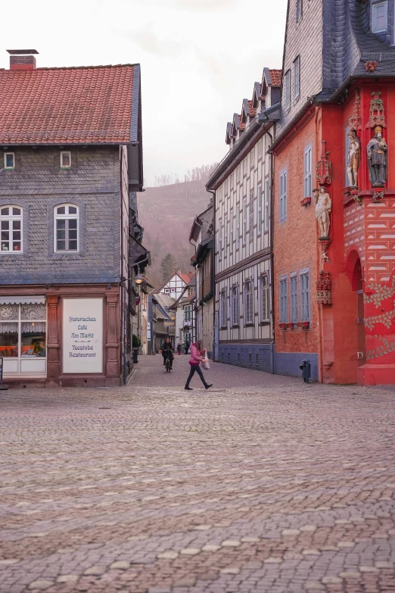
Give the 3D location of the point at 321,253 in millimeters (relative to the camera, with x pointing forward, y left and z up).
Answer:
(29422, -3867, 1340)

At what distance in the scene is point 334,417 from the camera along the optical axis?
56.0 feet

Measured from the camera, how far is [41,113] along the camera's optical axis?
3247 cm

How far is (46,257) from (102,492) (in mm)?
22714

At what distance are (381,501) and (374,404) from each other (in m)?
12.4

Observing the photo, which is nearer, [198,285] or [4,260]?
[4,260]

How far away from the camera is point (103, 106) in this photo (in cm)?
3269

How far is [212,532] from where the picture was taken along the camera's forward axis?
6.75 metres

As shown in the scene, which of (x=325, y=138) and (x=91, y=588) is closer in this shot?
(x=91, y=588)

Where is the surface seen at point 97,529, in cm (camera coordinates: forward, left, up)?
(696, 74, -171)

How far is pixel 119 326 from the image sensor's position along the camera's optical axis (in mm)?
30312

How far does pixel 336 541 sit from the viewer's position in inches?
253

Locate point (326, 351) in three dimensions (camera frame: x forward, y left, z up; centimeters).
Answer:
(2914, -397, -168)

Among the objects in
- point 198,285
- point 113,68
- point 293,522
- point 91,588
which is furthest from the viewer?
point 198,285

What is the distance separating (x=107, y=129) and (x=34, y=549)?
2583 centimetres

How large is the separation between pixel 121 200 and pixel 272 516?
82.3ft

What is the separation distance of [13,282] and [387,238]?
39.3ft

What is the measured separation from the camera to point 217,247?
55375mm

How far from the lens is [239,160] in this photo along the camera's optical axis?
153 feet

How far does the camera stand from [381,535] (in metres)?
6.57

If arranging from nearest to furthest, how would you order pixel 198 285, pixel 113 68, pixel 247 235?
pixel 113 68 → pixel 247 235 → pixel 198 285

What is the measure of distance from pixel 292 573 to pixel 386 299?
2190cm
